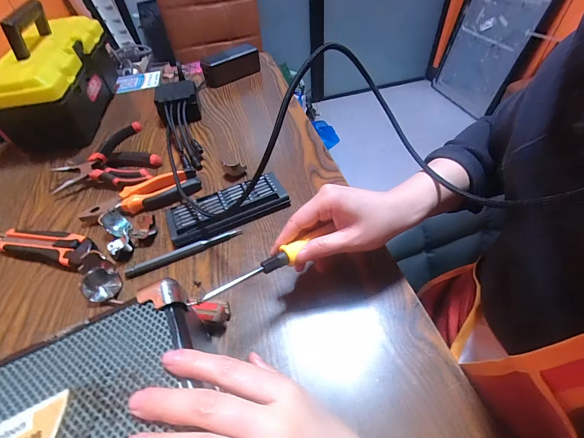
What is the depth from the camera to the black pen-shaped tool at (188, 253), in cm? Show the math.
Edges: (124, 275), (242, 230)
Real size across the view ≈ 15.1 cm
Apparent size = √((242 − 124)² + (275 − 230)²) = 126 px
Focal length ≈ 290 px
Depth = focal length × real size ÷ apparent size = 290 × 15.1 ÷ 126 = 34.8 cm
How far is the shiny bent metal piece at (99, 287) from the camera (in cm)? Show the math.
Edges: (80, 285), (122, 285)
Real size across the view ≈ 4.6 cm
Apparent size = 122 − 80 = 42 px
Depth = focal length × real size ÷ apparent size = 290 × 4.6 ÷ 42 = 31.8 cm
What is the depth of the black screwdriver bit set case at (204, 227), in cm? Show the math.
Edges: (168, 230), (285, 188)
Real size across the view ≈ 16.4 cm
Apparent size = √((285 − 168)² + (230 − 188)²) = 124 px
Depth = focal length × real size ÷ apparent size = 290 × 16.4 ÷ 124 = 38.4 cm
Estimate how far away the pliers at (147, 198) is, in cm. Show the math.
Edges: (83, 220), (197, 178)
Real size across the view ≈ 17.3 cm
Apparent size = √((197 − 83)² + (220 − 178)²) = 121 px
Depth = focal length × real size ÷ apparent size = 290 × 17.3 ÷ 121 = 41.5 cm
